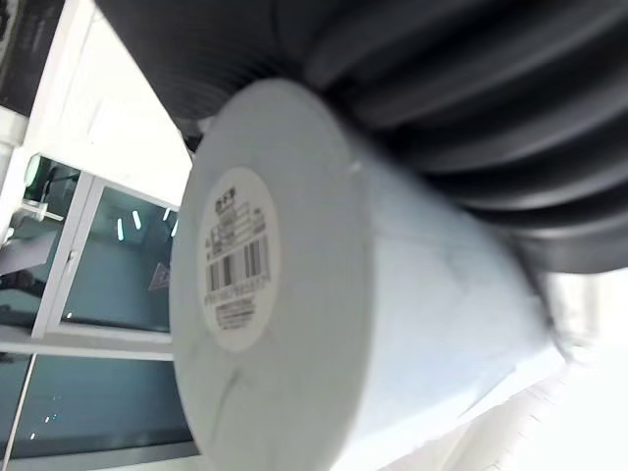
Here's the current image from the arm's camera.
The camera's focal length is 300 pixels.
point <554, 357> depth estimate: 7.6 centimetres
Euclidean distance point <228, 130> to point <323, 434>: 6.9 centimetres
depth of point <401, 205>: 5.3 centimetres
range to point <209, 440>: 7.2 centimetres
greater camera distance (point <228, 130>, point <323, 434>): Point <228, 130>
point <382, 163> depth: 5.4 centimetres
point <232, 108> depth value: 7.2 centimetres
